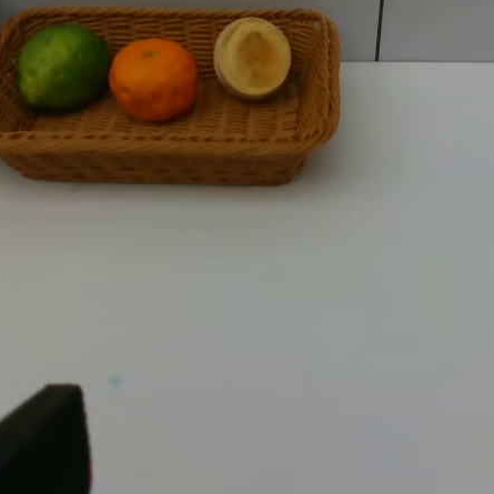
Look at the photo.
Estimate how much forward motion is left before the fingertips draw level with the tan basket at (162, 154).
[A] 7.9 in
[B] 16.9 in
B
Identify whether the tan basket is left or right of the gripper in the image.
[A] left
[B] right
A
